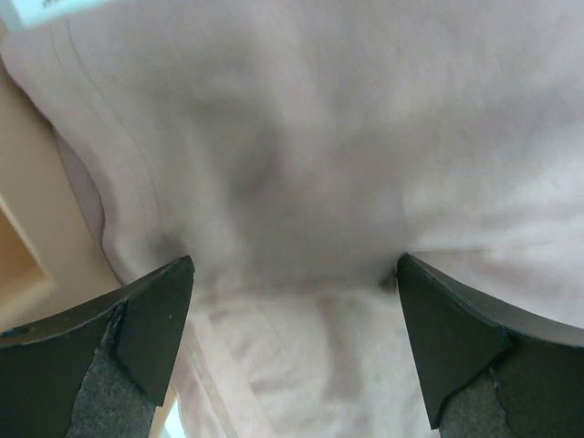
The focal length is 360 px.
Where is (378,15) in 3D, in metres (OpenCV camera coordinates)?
(0.028, -0.070, 0.122)

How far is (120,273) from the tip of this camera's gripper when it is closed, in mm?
73

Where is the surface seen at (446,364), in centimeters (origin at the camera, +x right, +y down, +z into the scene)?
(4.2, 4.1, 10.1)

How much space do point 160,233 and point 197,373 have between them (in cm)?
8.2

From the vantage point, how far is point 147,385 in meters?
0.10

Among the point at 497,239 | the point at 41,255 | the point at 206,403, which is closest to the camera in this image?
the point at 41,255

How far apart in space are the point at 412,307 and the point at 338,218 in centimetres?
4.3

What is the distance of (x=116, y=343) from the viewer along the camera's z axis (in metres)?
0.09

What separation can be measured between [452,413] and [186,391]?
0.14 metres

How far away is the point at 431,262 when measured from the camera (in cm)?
14.7

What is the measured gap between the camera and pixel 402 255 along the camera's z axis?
0.14 meters

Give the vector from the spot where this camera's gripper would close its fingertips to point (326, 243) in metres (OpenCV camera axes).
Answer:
(0.013, -0.009, -0.006)

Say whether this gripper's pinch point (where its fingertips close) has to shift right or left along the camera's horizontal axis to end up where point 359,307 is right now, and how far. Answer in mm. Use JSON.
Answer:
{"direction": "right", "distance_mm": 29}

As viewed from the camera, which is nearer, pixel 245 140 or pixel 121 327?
pixel 121 327

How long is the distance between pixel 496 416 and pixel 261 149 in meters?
0.11

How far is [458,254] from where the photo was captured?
0.15 meters

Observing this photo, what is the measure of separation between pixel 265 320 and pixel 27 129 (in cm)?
12.1

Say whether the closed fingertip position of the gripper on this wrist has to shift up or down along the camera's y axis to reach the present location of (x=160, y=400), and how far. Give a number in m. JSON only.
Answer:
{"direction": "down", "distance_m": 0.040}

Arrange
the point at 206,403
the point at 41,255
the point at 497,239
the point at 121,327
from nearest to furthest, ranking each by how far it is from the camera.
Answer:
the point at 121,327
the point at 41,255
the point at 497,239
the point at 206,403

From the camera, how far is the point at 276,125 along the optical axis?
13.7cm

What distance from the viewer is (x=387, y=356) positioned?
0.542ft

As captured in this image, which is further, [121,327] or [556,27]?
[556,27]

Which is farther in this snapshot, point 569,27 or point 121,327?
point 569,27

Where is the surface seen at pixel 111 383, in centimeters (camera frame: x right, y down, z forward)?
(-4.4, 3.9, 8.5)

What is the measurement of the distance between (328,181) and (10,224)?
4.32 inches

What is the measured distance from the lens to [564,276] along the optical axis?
14.5 cm

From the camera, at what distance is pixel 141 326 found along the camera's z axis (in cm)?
10.1
